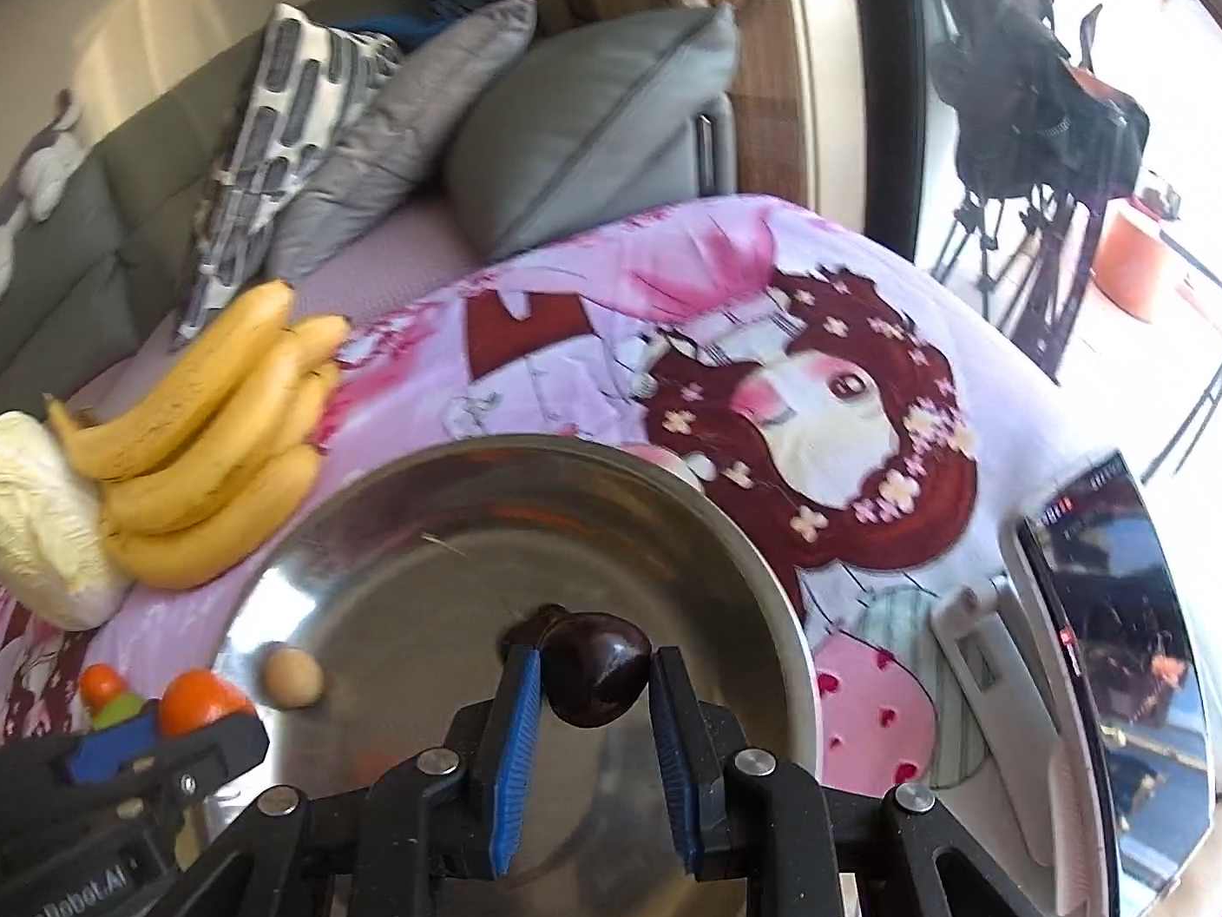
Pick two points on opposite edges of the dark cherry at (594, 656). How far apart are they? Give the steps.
Real size ≈ 2.8 cm
Opposite edges: (594, 612), (594, 727)
Size in the image = 727 - 612 = 115 px
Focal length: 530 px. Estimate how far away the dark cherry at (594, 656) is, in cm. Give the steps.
Depth = focal length * real size / size in the image = 530 * 2.8 / 115 = 12.9 cm
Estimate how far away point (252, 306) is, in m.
0.237
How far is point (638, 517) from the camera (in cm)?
19.8
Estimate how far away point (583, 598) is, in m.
0.205
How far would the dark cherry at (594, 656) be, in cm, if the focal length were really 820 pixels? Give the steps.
Depth = focal length * real size / size in the image = 820 * 2.8 / 115 = 20.0 cm
